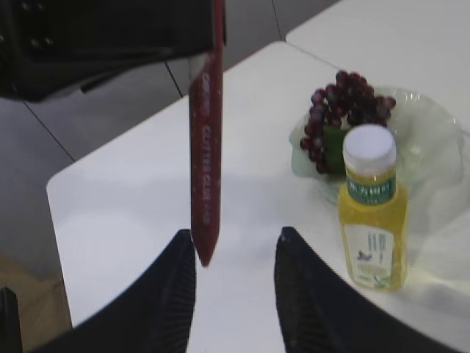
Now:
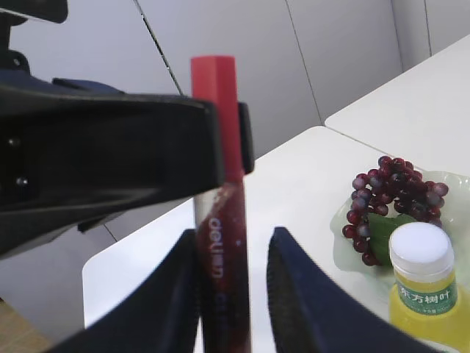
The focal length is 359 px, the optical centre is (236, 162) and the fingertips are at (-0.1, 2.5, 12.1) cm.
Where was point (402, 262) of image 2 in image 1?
[353, 159]
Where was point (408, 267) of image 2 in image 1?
[358, 163]
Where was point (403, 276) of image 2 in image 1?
[353, 172]
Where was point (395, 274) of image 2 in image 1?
[346, 172]
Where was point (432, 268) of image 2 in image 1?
[377, 163]
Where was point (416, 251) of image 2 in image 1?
[365, 149]
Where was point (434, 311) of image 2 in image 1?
[376, 201]
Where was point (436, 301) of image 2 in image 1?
[378, 192]
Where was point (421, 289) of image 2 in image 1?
[367, 182]
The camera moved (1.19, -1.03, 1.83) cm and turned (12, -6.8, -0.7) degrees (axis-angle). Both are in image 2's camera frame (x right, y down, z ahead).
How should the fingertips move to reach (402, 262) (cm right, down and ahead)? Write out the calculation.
In image 1: (353, 159)
Lens distortion: small, but the shift is too small to rely on once the turn is undone
Estimated depth ≈ 25.4 cm
Right of the camera ≈ 11.6 cm
Down from the camera ≈ 7.0 cm
From the fingertips = (right, down, depth) - fingertips = (11.6, 7.0, 25.4) - (-0.1, 2.5, 12.1) = (11.7, 4.5, 13.3) cm
If I closed now, would that point be between the fingertips? no
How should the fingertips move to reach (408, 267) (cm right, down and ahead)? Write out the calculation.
In image 1: (358, 163)
Lens distortion: small, but the shift is too small to rely on once the turn is undone
Estimated depth ≈ 25.2 cm
Right of the camera ≈ 11.9 cm
Down from the camera ≈ 7.3 cm
From the fingertips = (right, down, depth) - fingertips = (11.9, 7.3, 25.2) - (-0.1, 2.5, 12.1) = (12.0, 4.8, 13.1) cm
If I closed now, would that point be between the fingertips? no
